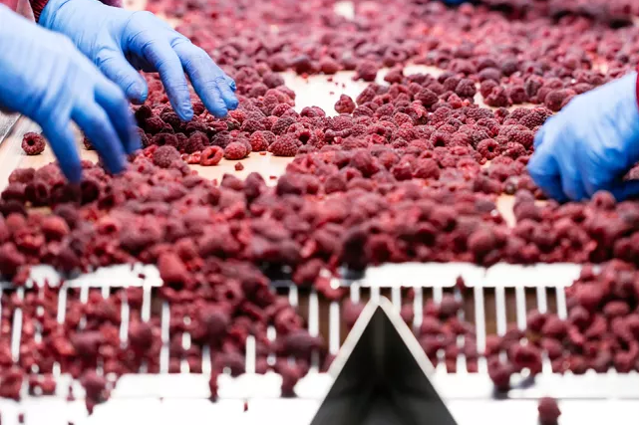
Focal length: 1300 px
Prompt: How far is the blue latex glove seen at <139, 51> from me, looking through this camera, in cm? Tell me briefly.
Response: The camera sees the blue latex glove seen at <139, 51> at a depth of 116.6 cm.

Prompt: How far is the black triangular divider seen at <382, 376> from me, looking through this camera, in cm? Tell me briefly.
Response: The camera sees the black triangular divider seen at <382, 376> at a depth of 99.6 cm.

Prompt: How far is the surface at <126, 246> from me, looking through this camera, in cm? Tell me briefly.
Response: The camera sees the surface at <126, 246> at a depth of 95.0 cm.

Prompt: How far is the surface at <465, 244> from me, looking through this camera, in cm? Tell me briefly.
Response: The camera sees the surface at <465, 244> at a depth of 95.7 cm.

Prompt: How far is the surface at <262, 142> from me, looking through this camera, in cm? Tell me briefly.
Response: The camera sees the surface at <262, 142> at a depth of 114.3 cm.

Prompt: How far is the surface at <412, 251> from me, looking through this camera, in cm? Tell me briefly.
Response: The camera sees the surface at <412, 251> at a depth of 95.6 cm.

